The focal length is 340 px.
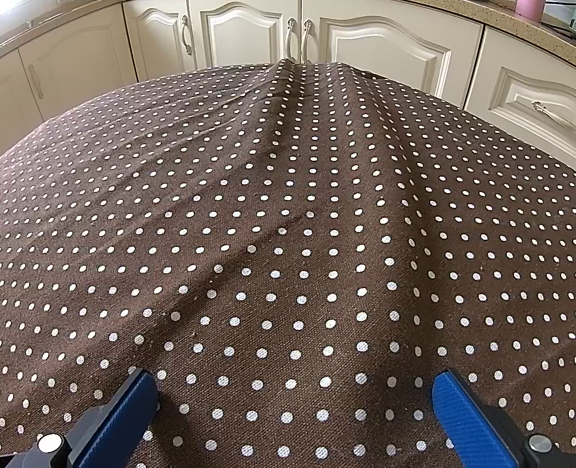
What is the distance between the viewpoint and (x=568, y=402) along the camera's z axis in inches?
3.50

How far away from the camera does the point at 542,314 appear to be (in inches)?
4.62

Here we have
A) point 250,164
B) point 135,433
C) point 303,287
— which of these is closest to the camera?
point 135,433

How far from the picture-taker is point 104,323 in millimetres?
121

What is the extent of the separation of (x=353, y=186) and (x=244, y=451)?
13.2cm

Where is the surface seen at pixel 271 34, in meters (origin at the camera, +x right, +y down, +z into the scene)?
(-0.044, -0.520, 0.773)

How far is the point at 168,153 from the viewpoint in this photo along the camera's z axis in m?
0.204

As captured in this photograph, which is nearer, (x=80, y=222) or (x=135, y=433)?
(x=135, y=433)

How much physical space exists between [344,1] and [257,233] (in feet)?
2.278

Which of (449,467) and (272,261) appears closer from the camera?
(449,467)

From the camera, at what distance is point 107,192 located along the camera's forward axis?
7.12 inches

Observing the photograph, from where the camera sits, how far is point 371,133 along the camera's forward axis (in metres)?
0.202

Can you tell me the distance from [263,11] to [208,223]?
81.2 centimetres

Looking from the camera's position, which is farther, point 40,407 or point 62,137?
point 62,137

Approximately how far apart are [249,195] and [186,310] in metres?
0.069

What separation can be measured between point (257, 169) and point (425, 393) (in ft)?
0.457

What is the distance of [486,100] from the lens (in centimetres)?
55.9

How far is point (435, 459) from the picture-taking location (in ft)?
0.271

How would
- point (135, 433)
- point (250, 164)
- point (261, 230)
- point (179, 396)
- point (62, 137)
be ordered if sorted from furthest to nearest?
1. point (62, 137)
2. point (250, 164)
3. point (261, 230)
4. point (179, 396)
5. point (135, 433)

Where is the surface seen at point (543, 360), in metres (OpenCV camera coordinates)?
(0.106, 0.048, 0.103)

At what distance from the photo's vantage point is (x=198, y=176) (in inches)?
7.23

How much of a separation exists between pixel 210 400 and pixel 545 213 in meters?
0.205

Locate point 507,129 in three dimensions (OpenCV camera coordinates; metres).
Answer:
(0.440, -0.228, 0.564)
